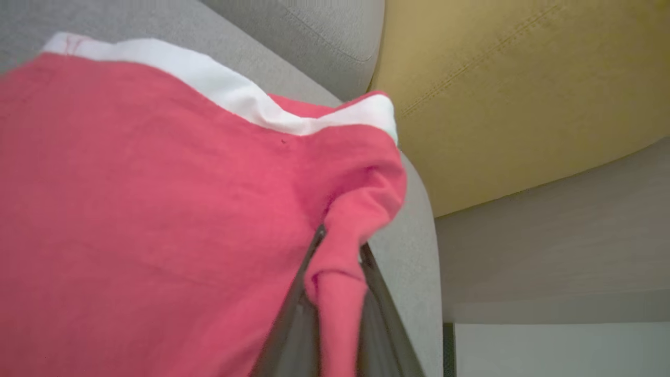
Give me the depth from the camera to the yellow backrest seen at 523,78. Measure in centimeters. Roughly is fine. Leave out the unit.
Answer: 29
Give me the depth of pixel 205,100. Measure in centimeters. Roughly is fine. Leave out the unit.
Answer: 12
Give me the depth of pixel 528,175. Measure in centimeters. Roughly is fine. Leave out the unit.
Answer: 42
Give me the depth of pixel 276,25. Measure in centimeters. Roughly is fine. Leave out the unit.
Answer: 31
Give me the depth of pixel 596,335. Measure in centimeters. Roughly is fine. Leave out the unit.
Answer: 49
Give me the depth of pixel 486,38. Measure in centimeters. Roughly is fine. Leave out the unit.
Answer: 29
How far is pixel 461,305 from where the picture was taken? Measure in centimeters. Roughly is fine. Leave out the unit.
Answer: 53
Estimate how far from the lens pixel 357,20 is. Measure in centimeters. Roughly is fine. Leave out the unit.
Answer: 38
